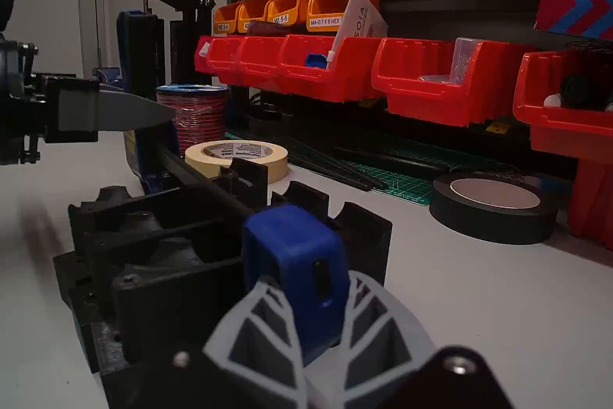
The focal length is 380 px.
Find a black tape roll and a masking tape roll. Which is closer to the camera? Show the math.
Black tape roll: at (486, 206), depth ~ 30.4 cm
Masking tape roll: at (205, 157), depth ~ 39.8 cm
Compare the depths: 30.4 < 39.8
Closer: black tape roll
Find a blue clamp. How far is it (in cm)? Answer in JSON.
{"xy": [288, 246], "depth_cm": 11.1}
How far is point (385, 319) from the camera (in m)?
0.092
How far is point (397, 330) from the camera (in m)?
0.089
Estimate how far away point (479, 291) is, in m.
0.232
